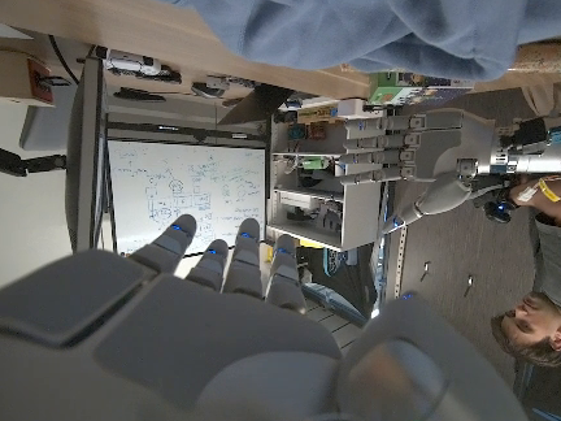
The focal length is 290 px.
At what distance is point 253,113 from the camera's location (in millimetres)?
895

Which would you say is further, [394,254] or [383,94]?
[394,254]

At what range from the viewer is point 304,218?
2.525m

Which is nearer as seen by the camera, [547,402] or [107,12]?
[107,12]

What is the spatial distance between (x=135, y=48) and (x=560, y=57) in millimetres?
664

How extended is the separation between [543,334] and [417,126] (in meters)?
0.954

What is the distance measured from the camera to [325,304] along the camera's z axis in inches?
110.47

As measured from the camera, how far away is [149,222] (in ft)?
6.484

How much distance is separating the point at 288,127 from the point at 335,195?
2.605 ft

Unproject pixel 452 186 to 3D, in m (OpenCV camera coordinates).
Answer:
(0.237, -0.030, 0.377)

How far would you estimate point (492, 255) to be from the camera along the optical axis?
167.6cm

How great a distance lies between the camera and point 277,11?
241mm

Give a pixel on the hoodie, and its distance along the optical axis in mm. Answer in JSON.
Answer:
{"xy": [387, 21], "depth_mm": 254}

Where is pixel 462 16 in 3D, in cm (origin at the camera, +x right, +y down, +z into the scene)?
(10.1, -9.8, 15.4)

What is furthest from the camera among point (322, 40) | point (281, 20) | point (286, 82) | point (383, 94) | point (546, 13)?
point (286, 82)

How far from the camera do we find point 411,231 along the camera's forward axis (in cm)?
207.2

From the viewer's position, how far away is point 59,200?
1.942 metres

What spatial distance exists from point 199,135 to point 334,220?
1.134 metres
